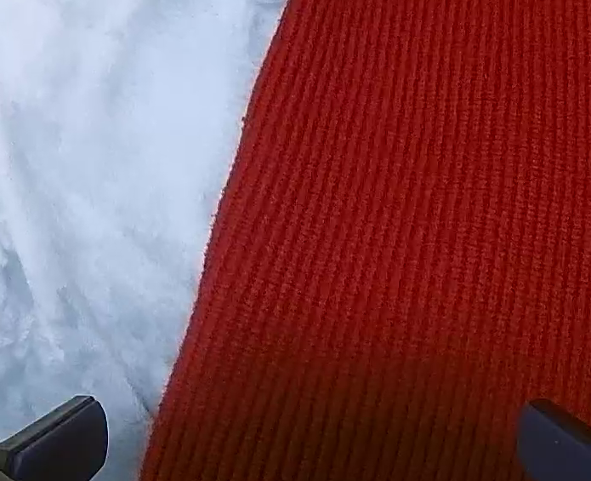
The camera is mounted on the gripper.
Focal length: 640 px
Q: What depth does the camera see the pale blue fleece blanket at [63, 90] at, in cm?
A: 30.5 centimetres.
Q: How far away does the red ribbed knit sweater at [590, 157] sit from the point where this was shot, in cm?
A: 22.9 centimetres.
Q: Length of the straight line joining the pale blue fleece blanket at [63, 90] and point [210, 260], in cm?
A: 13.6 centimetres.
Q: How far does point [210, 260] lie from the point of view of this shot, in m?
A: 0.244 metres.
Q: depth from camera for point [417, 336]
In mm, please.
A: 219 millimetres.
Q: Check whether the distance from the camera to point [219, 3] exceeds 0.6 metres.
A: No.
